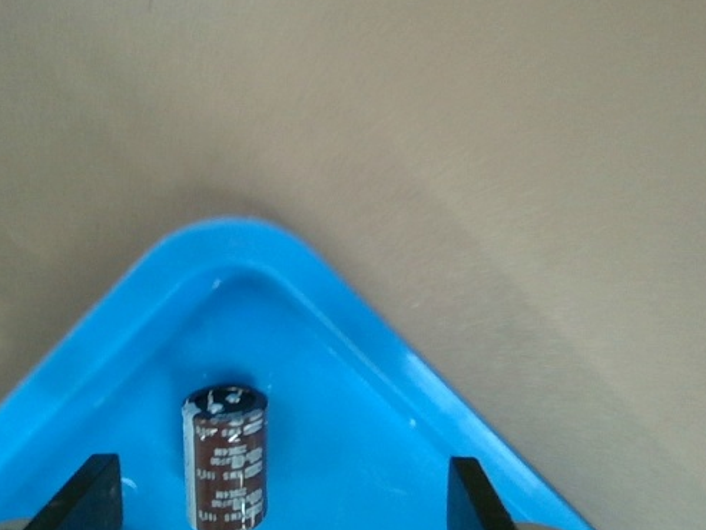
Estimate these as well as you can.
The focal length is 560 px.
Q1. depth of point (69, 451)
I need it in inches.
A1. 8.0

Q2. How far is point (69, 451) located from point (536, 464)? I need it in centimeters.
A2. 18.3

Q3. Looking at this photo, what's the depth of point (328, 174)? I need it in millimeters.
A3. 195

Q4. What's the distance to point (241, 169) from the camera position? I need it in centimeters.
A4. 19.3

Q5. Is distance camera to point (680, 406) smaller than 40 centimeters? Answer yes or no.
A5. yes

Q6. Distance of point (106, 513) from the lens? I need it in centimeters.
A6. 13.6

